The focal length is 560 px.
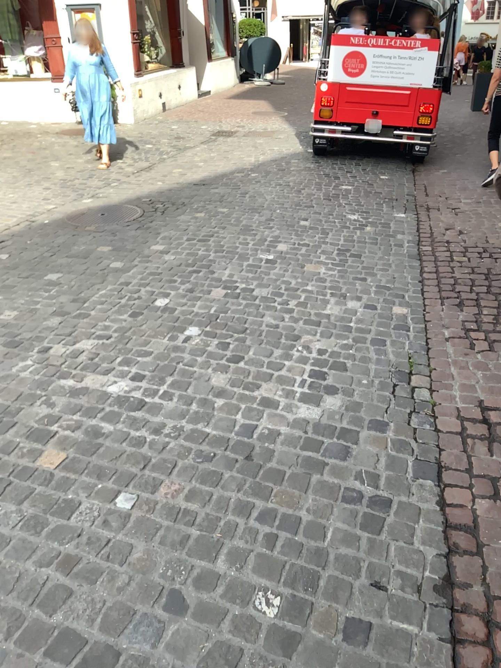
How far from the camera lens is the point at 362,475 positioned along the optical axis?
6.97 ft

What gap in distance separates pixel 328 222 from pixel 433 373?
234cm

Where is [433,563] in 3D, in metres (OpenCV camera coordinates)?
(0.58, 0.75, 1.78)

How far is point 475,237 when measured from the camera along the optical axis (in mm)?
4484

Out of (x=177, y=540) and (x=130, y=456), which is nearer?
(x=177, y=540)

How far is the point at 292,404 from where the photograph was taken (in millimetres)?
2527

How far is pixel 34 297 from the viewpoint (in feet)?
11.6

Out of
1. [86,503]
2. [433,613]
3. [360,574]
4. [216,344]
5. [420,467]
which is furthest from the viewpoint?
[216,344]

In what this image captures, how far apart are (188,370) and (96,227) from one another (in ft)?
8.27

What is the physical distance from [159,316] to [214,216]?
1896 mm

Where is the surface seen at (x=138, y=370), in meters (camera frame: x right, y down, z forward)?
(-0.54, 0.21, 2.74)

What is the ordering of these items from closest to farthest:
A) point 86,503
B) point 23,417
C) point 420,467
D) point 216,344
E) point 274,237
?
point 86,503 < point 420,467 < point 23,417 < point 216,344 < point 274,237

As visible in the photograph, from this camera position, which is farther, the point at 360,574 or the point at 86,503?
the point at 86,503

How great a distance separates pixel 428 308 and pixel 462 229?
5.15ft

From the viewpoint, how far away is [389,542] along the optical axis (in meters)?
1.84

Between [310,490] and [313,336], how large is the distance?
3.86 ft

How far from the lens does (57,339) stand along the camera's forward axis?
3.04 metres

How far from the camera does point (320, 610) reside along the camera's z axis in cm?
162

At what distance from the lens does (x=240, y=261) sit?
4039mm

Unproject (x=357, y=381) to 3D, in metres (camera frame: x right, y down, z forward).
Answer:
(0.52, 0.26, 2.71)

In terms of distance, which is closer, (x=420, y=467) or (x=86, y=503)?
(x=86, y=503)

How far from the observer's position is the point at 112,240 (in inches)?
176

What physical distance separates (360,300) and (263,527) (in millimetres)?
1942
